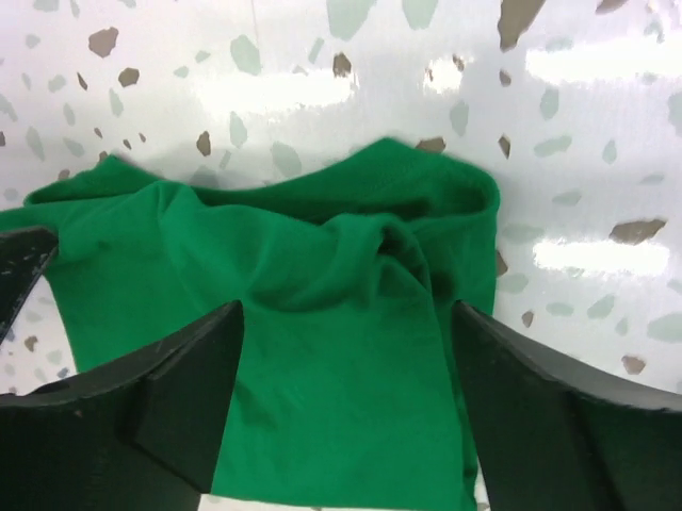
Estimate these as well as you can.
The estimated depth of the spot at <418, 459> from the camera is 21.5cm.
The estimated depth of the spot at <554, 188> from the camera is 17.5cm.
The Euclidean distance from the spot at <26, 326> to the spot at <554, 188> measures 37.3cm.
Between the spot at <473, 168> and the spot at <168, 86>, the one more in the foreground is the spot at <473, 168>.
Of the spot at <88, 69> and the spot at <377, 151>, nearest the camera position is the spot at <377, 151>.
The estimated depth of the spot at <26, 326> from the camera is 31.9cm.
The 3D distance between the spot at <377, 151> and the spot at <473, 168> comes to 4.2cm.
